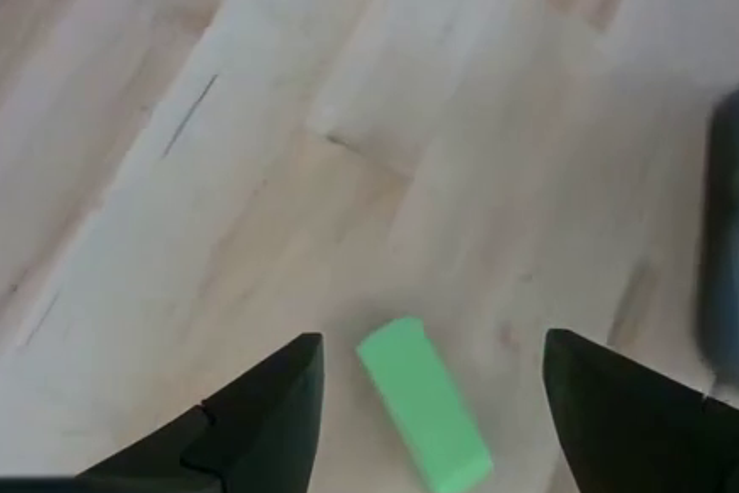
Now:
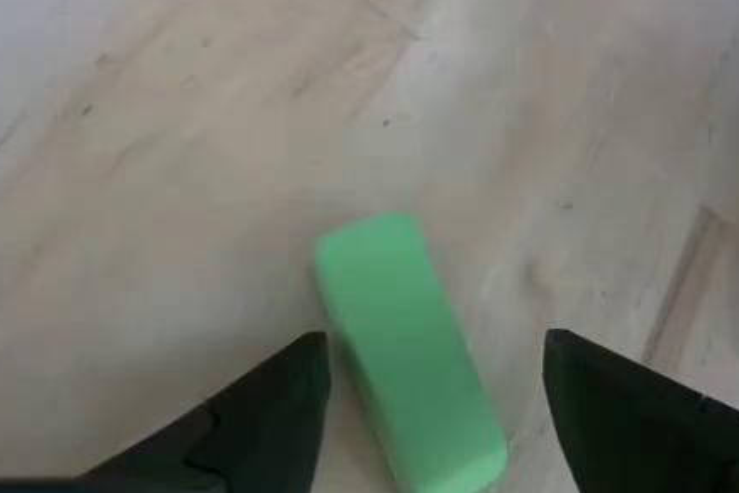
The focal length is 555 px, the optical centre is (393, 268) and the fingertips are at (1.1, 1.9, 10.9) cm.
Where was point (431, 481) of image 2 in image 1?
[443, 475]
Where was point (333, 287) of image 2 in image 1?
[373, 372]
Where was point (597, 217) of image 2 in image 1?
[552, 282]
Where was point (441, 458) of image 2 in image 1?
[448, 460]
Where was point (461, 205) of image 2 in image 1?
[453, 297]
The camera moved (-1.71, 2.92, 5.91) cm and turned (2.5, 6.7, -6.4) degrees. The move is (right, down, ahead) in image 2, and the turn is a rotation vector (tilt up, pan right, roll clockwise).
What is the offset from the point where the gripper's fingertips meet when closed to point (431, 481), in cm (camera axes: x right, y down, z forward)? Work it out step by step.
In image 1: (443, 475)
Lens distortion: small
Corrected for the turn = (443, 475) rotated by (-2.5, -6.7, 6.4) degrees = (353, 503)
Parallax in x = 353 - 431 = -78 px
Pixels from centre = 353 - 393 = -40 px
Depth = (focal length * move right - pixels from centre * move ahead) / parallax = (555 * (-1.71) - (-40) * 5.91) / (-78) = (-949.05 - (-236.4)) / (-78) = -712.65 / (-78) = 9.1 cm
Right of the camera = (x - centre x) * depth / focal length = (431 - 393) * 9.1 / 555 = 0.6 cm
Down from the camera = (y - centre y) * depth / focal length = (481 - 268) * 9.1 / 555 = 3.5 cm
Offset = (right, down, depth) - fingertips = (0.6, 3.5, 9.1) - (1.1, 1.9, 10.9) = (-0.5, 1.6, -1.8) cm
Between the fingers? yes
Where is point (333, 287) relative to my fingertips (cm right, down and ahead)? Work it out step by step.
In image 1: (373, 372)
Lens distortion: small
Corrected for the turn = (373, 372) rotated by (-2.5, -6.7, 6.4) degrees = (294, 392)
Parallax in y = 392 - 287 = 105 px
Pixels from centre = 392 - 268 = 124 px
Depth = (focal length * move down - pixels from centre * move ahead) / parallax = (555 * 2.92 - 124 * 5.91) / 105 = (1620.6 - 732.84) / 105 = 887.76 / 105 = 8.5 cm
Right of the camera = (x - centre x) * depth / focal length = (333 - 393) * 8.5 / 555 = -0.9 cm
Down from the camera = (y - centre y) * depth / focal length = (287 - 268) * 8.5 / 555 = 0.3 cm
Offset = (right, down, depth) - fingertips = (-0.9, 0.3, 8.5) - (1.1, 1.9, 10.9) = (-2.0, -1.6, -2.4) cm
Between the fingers? no
